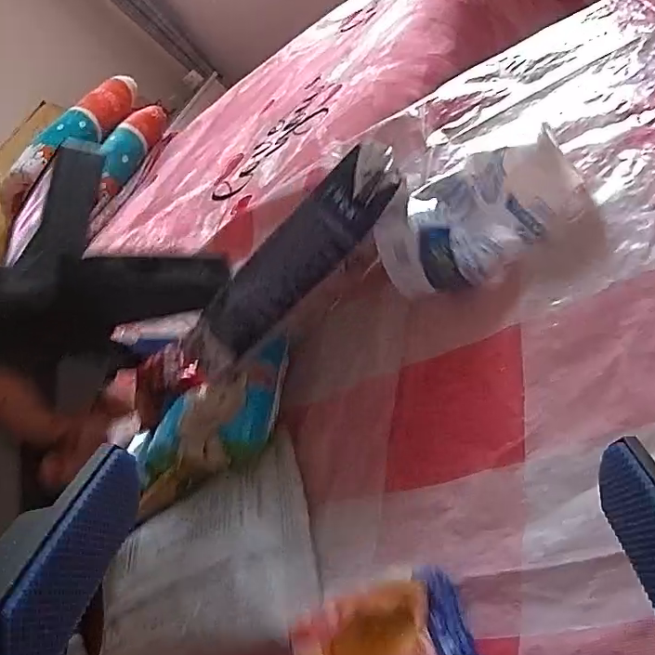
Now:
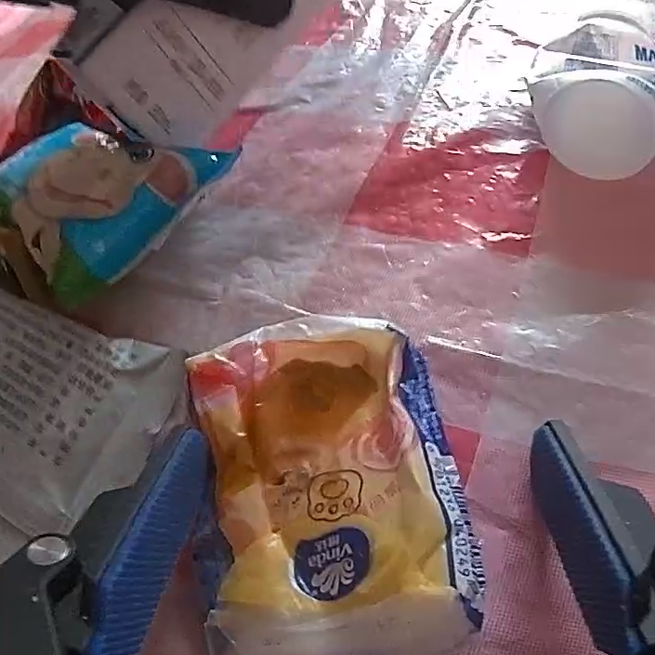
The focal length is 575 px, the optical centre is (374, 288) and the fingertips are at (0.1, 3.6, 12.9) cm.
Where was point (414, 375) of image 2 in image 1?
[441, 608]
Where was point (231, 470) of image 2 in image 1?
out of view
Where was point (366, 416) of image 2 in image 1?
[409, 652]
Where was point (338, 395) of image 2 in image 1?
[390, 628]
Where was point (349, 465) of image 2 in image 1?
out of view
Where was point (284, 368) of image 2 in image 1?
[351, 614]
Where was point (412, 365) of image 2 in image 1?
[437, 601]
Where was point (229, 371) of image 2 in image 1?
[313, 629]
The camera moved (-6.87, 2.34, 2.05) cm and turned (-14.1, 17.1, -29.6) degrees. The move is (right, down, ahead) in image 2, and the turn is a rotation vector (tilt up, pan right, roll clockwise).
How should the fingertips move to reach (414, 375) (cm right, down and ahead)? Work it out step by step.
Match in image 1: (441, 608)
Lens distortion: noticeable, but triangulation still works here
Corrected for the turn = (441, 608) rotated by (14.1, -17.1, 29.6) degrees = (151, 406)
Parallax in x = 151 - 414 = -263 px
Pixels from centre = 151 - 374 = -223 px
Depth = (focal length · move right - pixels from centre · move ahead) / parallax = (575 · (-6.87) - (-223) · 2.05) / (-263) = (-3950.25 - (-457.15)) / (-263) = -3493.1 / (-263) = 13.3 cm
Right of the camera = (x - centre x) · depth / focal length = (414 - 374) · 13.3 / 575 = 0.9 cm
Down from the camera = (y - centre y) · depth / focal length = (375 - 288) · 13.3 / 575 = 2.0 cm
Offset = (right, down, depth) - fingertips = (0.9, 2.0, 13.3) - (0.1, 3.6, 12.9) = (0.8, -1.6, 0.4) cm
Between the fingers? maybe
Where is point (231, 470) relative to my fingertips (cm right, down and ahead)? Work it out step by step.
Match in image 1: out of view, so can't triangulate
Depth by eye ≈ 11.3 cm
Right of the camera ≈ -3.0 cm
Down from the camera ≈ 3.8 cm
Offset = (right, down, depth) - fingertips = (-3.0, 3.8, 11.3) - (0.1, 3.6, 12.9) = (-3.1, 0.2, -1.6) cm
Between the fingers? maybe
